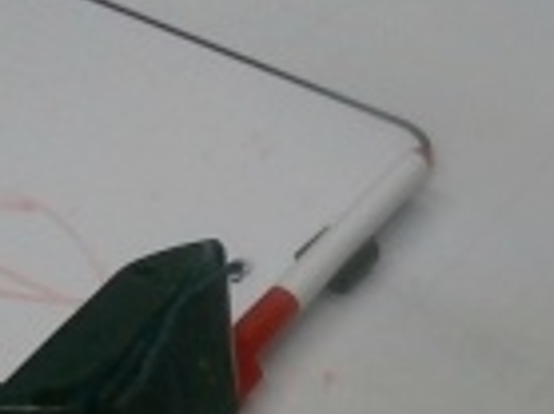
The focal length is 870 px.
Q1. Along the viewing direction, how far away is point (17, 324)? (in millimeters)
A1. About 232 mm from the camera.

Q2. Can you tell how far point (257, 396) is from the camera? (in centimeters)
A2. I'd estimate 21.6 cm.

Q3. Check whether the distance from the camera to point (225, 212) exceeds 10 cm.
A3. Yes

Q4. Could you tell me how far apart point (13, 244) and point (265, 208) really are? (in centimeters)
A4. roughly 7.0 cm

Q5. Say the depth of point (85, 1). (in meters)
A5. The depth is 0.373 m.

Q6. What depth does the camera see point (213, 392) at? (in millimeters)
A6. The depth is 94 mm.

